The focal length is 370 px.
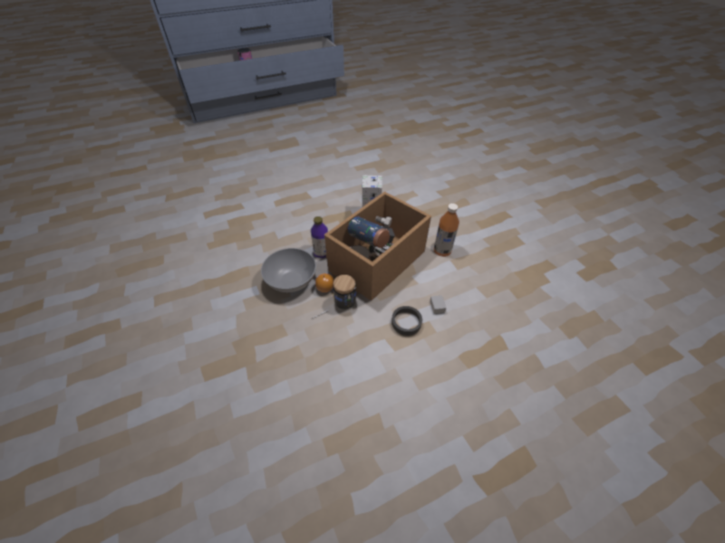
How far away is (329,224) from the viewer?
1434 mm

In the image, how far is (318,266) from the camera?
4.233 ft

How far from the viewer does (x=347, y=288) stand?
43.46 inches

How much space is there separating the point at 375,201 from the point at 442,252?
0.301 meters

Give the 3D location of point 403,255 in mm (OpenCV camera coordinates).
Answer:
(135, -52, 1203)

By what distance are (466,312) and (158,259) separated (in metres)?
1.082

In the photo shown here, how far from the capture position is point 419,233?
120.5 cm

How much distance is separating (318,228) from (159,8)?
127.4cm

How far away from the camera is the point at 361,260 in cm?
108.8

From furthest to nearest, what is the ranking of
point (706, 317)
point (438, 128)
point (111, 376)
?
point (438, 128), point (706, 317), point (111, 376)

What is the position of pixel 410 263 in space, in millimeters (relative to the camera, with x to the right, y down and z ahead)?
(167, -27, 1287)

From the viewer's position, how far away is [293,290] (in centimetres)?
115.3

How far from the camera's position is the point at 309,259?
4.092 ft

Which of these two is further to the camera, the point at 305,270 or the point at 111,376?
the point at 305,270

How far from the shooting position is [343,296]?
1.112 m

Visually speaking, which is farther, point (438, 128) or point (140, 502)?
point (438, 128)

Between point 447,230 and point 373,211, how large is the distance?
0.859 feet
